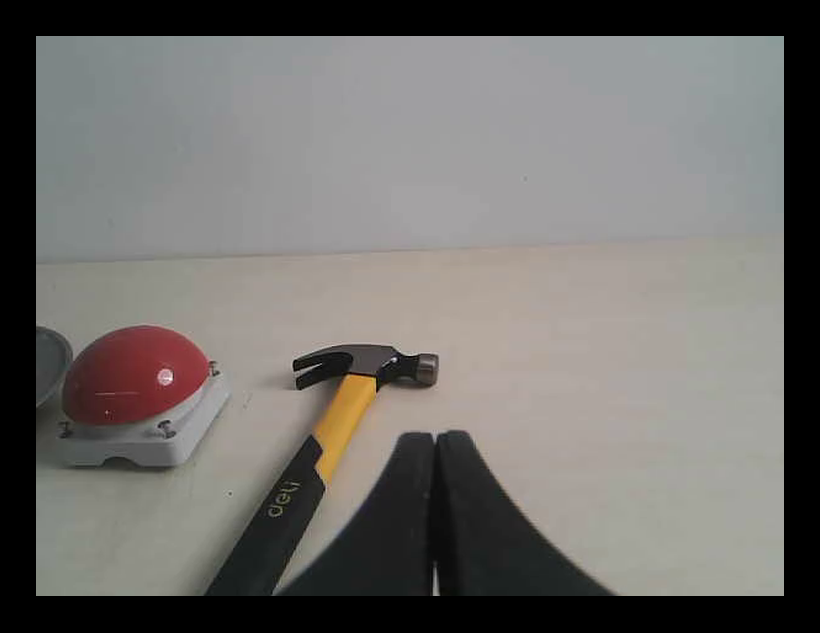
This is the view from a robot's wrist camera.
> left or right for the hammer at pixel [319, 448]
Left
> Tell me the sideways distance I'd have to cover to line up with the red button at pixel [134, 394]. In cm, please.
18.6 cm to the left
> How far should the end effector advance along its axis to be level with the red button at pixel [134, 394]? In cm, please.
~24.9 cm
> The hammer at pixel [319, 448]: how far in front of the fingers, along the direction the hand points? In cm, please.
~22.8 cm
